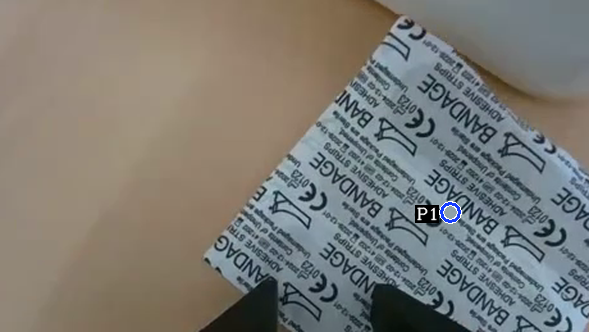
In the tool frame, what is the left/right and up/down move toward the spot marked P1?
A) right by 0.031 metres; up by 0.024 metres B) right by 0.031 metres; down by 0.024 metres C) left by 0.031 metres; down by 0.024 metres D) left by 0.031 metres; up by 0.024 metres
A
